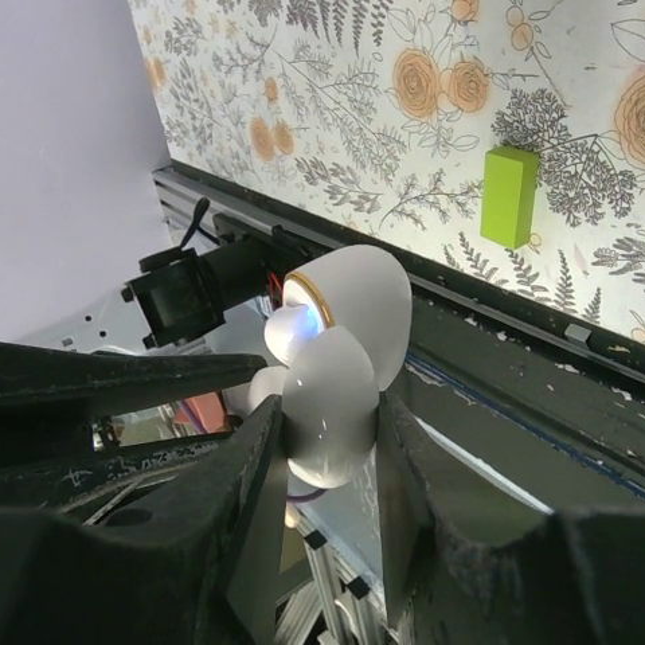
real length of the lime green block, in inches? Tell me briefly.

The actual length of the lime green block is close to 2.0 in.

